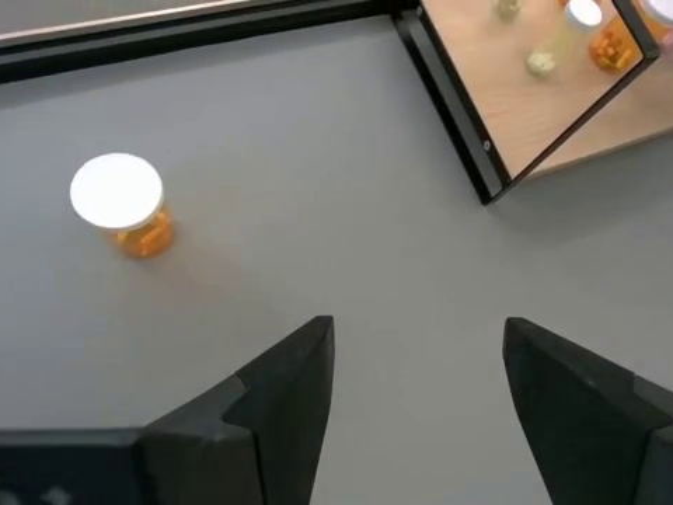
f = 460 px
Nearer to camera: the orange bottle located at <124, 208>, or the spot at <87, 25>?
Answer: The orange bottle located at <124, 208>
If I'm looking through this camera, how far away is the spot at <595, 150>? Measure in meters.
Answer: 0.352 m
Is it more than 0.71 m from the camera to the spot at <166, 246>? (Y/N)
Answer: N
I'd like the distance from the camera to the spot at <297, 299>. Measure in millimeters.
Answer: 323 mm
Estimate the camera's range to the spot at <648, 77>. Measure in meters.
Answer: 0.389 m
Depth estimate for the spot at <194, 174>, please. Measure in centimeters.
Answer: 33.8 cm
